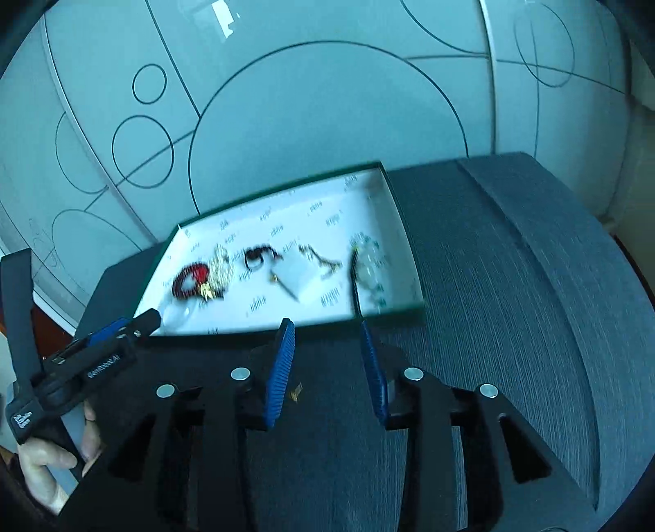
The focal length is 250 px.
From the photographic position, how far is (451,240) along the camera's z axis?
0.736 ft

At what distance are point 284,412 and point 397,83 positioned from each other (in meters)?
0.41

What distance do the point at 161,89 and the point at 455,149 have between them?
0.49 meters

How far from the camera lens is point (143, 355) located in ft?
0.78

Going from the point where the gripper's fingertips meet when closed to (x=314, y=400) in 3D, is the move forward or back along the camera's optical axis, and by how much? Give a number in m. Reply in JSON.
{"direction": "forward", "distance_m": 0.035}

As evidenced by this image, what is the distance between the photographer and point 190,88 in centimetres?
26.5

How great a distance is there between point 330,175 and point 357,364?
234 millimetres

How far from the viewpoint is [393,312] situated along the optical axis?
159 millimetres

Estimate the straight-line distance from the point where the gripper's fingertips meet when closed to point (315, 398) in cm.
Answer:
7.2

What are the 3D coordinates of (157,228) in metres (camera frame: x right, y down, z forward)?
(-0.371, -0.079, 0.454)

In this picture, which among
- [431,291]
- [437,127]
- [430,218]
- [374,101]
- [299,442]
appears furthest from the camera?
[437,127]

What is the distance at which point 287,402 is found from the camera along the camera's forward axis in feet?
0.55

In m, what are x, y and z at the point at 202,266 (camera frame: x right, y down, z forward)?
(-0.158, 0.002, 0.289)

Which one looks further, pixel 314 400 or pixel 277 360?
pixel 314 400

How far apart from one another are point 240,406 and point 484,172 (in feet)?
1.21

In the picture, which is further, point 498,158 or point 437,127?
point 437,127

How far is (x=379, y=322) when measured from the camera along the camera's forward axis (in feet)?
0.56

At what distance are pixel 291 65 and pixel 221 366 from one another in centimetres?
37.4

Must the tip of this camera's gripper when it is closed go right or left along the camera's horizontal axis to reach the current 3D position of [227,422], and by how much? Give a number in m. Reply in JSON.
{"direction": "left", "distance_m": 0.028}

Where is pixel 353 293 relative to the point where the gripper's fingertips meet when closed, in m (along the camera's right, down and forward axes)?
(0.021, -0.012, 0.088)

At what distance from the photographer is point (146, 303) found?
0.27 m

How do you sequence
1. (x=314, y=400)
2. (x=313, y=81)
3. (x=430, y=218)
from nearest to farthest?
(x=314, y=400) → (x=430, y=218) → (x=313, y=81)

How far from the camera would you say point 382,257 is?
234 millimetres

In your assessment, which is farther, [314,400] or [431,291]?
[431,291]

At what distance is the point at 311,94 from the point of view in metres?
0.30

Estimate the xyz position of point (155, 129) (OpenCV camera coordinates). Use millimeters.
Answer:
(-288, -226, 302)

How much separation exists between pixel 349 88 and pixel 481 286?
304 mm
